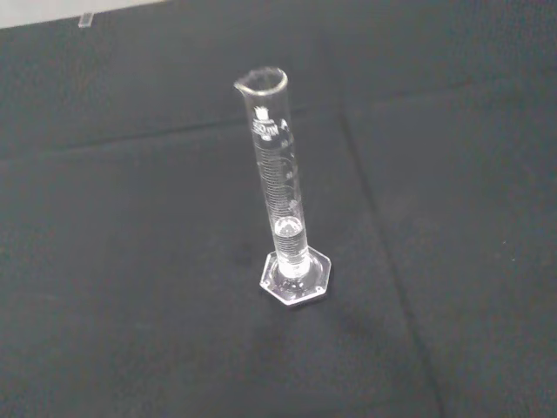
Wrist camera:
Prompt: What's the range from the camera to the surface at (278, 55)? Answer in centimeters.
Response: 69.7 centimeters.

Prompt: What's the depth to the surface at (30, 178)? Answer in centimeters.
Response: 58.4 centimeters.

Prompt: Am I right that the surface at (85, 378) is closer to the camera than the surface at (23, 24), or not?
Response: Yep.

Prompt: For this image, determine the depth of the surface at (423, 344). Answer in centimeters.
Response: 39.8 centimeters.

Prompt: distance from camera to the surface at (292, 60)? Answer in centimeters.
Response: 68.5 centimeters.

